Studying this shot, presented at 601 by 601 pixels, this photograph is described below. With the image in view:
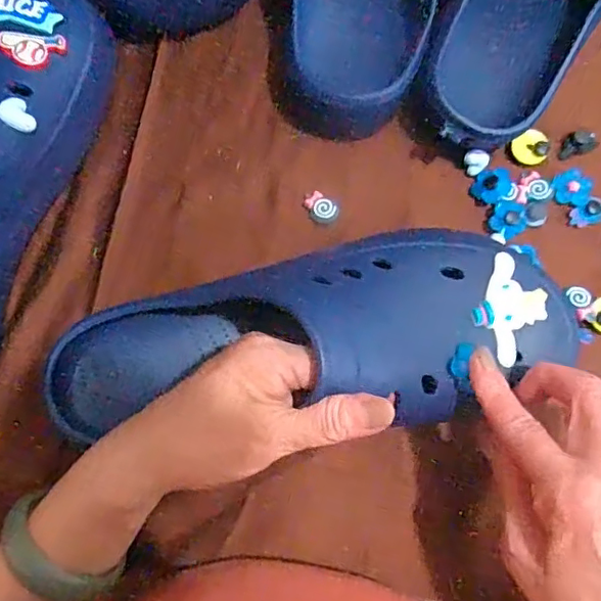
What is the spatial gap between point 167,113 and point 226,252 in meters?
0.109

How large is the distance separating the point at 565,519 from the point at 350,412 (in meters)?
0.100

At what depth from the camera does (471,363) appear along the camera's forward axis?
0.955 feet

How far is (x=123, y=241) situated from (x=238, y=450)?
0.618 feet

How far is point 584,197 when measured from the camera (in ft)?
1.265

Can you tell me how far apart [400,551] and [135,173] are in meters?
0.295

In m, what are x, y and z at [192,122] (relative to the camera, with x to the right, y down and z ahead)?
(-0.075, -0.125, 0.398)

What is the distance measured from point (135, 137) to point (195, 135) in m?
0.041

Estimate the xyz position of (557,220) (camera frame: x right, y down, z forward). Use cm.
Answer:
(17.4, -5.4, 38.7)

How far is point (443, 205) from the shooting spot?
0.393 metres

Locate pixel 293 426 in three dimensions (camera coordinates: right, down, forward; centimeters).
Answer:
(-0.3, 5.5, 25.0)

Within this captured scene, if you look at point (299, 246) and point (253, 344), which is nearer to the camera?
point (253, 344)

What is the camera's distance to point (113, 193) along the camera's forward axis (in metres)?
0.384

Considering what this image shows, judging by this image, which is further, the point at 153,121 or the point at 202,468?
the point at 153,121

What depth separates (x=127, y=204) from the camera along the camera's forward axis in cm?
38.2

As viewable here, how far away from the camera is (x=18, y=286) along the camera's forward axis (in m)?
0.370

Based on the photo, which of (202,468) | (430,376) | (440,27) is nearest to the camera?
(202,468)

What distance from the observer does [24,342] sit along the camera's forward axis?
365 mm

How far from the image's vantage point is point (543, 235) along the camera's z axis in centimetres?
38.3

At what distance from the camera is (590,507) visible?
236 mm

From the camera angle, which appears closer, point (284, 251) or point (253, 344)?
point (253, 344)

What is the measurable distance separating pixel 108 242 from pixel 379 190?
186 millimetres

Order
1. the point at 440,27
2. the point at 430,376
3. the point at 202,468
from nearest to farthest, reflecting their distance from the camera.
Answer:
1. the point at 202,468
2. the point at 430,376
3. the point at 440,27
